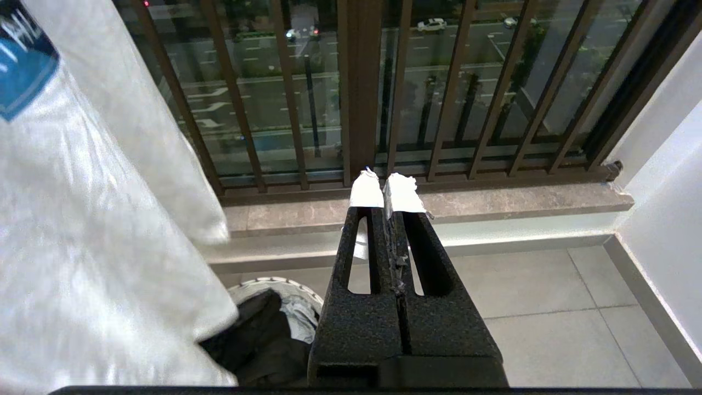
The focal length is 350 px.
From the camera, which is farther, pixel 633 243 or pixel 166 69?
pixel 633 243

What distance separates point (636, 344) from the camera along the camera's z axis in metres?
1.11

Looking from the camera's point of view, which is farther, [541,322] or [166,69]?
[541,322]

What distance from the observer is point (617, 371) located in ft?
3.48

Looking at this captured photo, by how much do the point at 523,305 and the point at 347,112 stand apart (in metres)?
0.86

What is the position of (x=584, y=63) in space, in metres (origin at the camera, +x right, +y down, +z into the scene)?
(0.610, -0.352, 0.918)

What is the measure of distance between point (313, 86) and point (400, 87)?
0.23 meters

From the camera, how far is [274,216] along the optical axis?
108.1 centimetres

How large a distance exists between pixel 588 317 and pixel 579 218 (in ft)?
1.08

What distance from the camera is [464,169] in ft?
3.70

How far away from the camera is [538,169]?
3.719ft

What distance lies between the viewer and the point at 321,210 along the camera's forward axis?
109.3cm

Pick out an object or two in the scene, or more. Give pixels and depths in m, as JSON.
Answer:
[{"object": "tiled floor", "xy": [537, 291], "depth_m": 1.213}, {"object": "stone ledge", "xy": [493, 203], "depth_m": 1.104}, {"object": "basket", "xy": [274, 286], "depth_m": 0.887}]

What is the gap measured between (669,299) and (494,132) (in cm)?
75.7

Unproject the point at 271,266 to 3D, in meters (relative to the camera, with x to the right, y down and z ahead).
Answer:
(-0.287, 0.241, 1.256)

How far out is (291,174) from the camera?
1137 millimetres

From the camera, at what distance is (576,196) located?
111.7 cm
